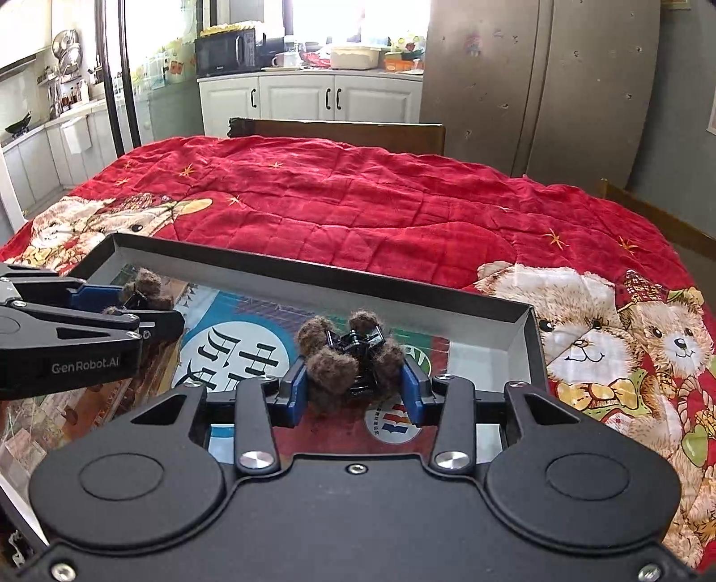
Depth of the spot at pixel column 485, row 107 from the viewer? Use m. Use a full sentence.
The distance between the lens and the spot at pixel column 485, row 107 is 1.035 metres.

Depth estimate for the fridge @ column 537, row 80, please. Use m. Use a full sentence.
The estimated depth of the fridge @ column 537, row 80 from the camera is 0.904 metres.

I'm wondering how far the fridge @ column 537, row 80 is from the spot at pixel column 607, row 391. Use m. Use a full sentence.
Measured in 3D, the distance from the spot at pixel column 607, row 391 to the fridge @ column 537, row 80 is 1.187 metres.

